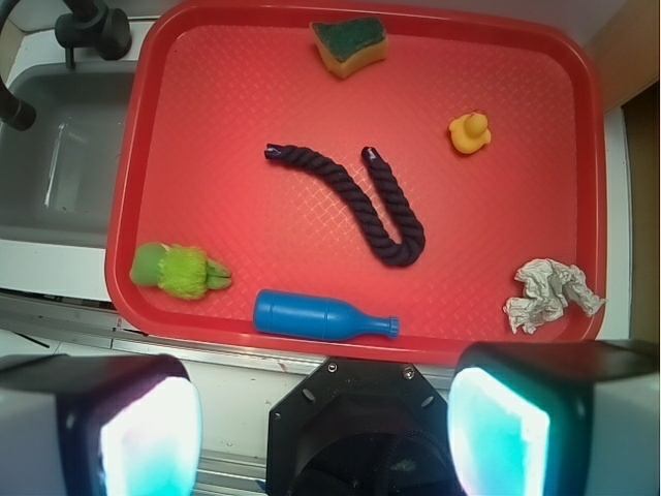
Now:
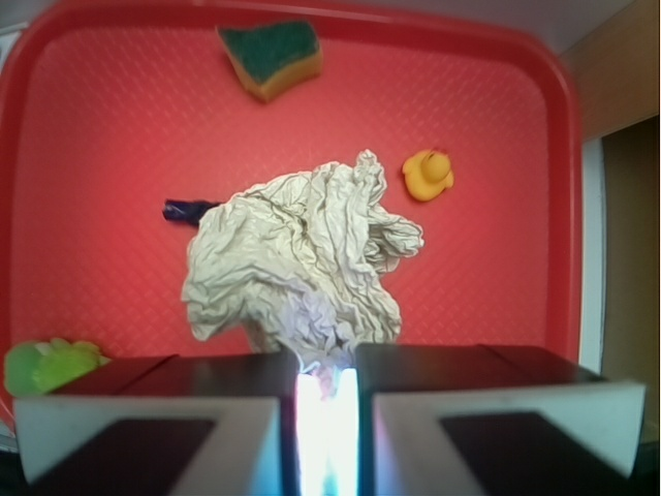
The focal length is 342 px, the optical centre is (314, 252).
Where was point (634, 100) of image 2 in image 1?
[639, 72]
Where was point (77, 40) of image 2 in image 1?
[204, 33]
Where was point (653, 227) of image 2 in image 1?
out of view
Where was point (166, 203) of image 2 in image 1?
[268, 146]
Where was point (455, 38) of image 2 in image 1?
[493, 32]
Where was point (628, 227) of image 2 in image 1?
[648, 185]
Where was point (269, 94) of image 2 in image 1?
[346, 72]
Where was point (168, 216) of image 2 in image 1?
[268, 155]
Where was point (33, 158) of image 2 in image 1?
[168, 115]
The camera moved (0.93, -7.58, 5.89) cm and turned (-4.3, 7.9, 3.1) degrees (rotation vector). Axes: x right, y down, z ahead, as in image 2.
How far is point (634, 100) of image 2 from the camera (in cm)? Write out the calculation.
Match in image 1: (639, 72)
Lens distortion: too large to triangulate
Depth: about 19.4 cm
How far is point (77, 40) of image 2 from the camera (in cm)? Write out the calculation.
Match in image 1: (204, 33)
Lens distortion: too large to triangulate
Depth: about 21.9 cm
